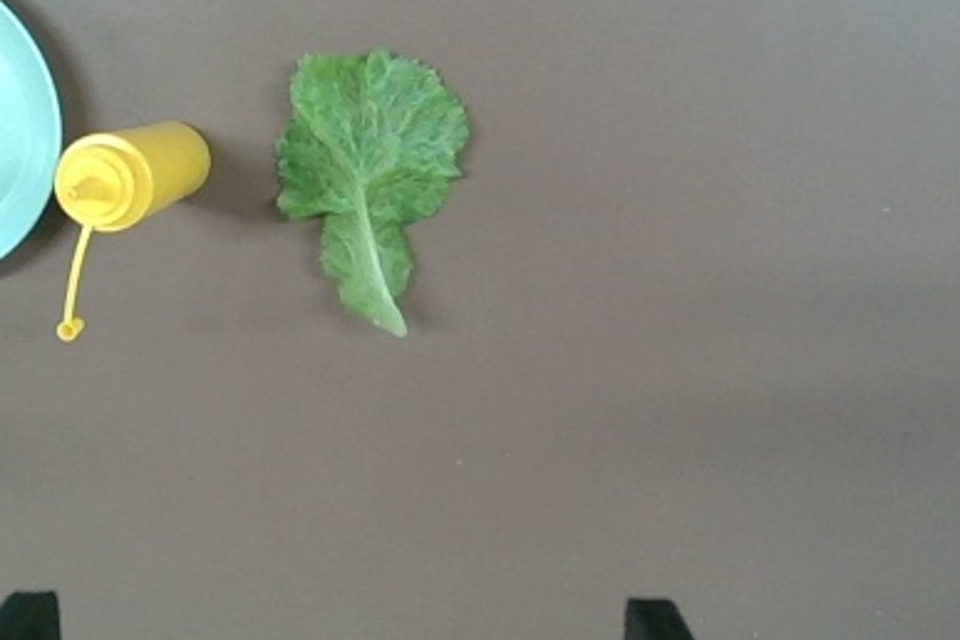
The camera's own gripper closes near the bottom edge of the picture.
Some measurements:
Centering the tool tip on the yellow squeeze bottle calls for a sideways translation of 12.1 cm to the left.
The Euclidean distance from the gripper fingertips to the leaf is 43.5 cm.
